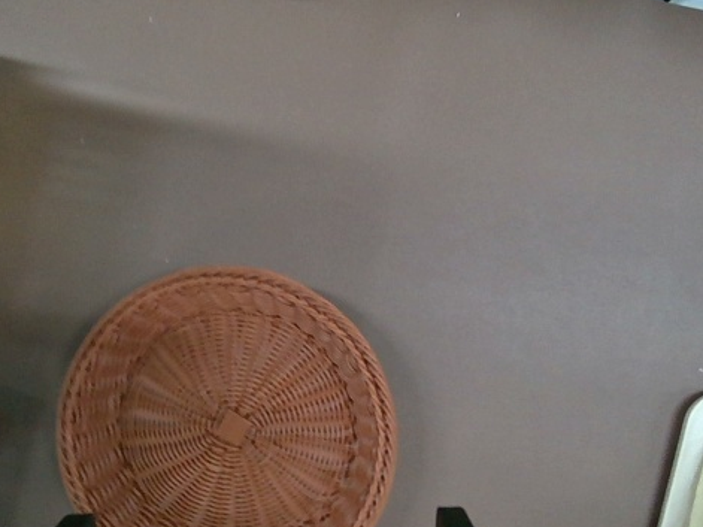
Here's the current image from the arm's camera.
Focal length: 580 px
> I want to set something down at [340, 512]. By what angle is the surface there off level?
58 deg
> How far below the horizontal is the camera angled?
86 deg
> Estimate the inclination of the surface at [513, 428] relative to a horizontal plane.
0 deg
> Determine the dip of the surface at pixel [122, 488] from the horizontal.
53 deg
